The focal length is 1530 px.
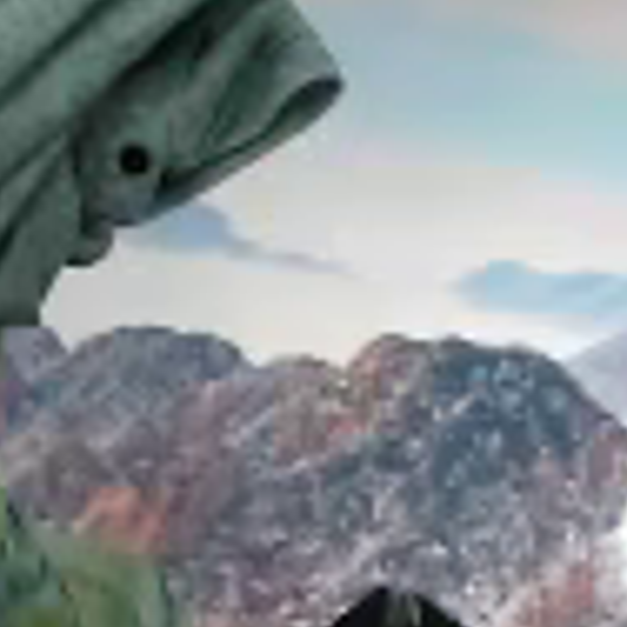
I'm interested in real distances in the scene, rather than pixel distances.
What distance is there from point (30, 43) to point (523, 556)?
315 mm

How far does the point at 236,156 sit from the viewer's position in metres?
0.74

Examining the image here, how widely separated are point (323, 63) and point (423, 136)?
67 mm

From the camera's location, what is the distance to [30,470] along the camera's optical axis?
667 mm

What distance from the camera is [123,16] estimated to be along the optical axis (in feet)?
2.37

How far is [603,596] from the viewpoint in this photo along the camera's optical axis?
0.59 metres

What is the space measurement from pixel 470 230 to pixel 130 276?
0.518 feet

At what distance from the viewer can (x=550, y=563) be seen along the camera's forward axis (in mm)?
601

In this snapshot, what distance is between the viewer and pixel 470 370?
0.66 metres

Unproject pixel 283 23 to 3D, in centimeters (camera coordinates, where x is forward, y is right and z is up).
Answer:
(77.3, -1.4, 14.2)

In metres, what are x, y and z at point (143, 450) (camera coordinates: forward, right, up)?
(0.661, -0.073, -0.059)

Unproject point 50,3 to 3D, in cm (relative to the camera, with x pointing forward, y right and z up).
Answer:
(70.5, -11.7, 13.7)

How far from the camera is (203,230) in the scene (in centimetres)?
72.1

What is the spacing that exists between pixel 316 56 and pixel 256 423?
0.20 m

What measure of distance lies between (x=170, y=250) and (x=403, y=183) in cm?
11.2

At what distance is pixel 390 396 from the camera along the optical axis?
656mm

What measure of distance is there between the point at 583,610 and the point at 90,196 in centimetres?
31.1

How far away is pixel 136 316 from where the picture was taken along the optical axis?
2.304 feet
